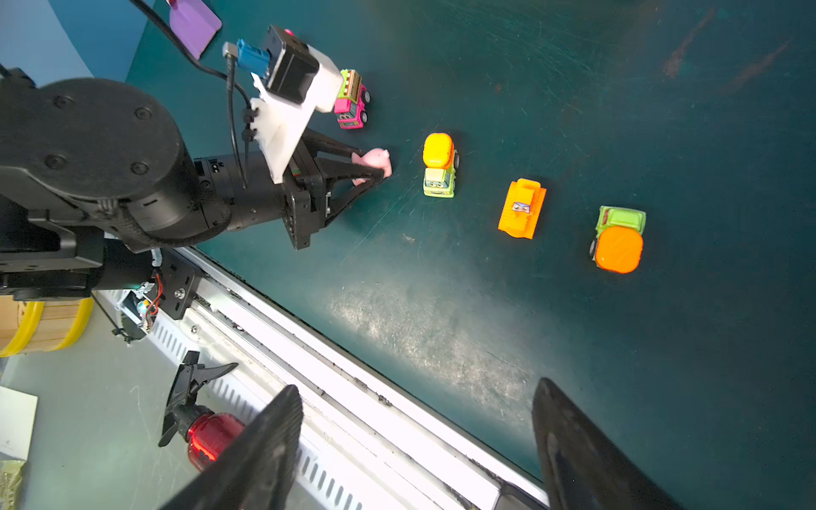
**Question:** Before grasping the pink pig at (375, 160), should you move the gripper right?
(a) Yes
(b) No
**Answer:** (b) No

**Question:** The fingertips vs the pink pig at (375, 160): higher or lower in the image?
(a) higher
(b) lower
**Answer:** (b) lower

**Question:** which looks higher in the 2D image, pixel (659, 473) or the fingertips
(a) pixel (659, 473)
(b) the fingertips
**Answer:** (b) the fingertips

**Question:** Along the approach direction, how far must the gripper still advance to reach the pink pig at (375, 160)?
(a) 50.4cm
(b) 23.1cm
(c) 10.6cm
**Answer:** (b) 23.1cm

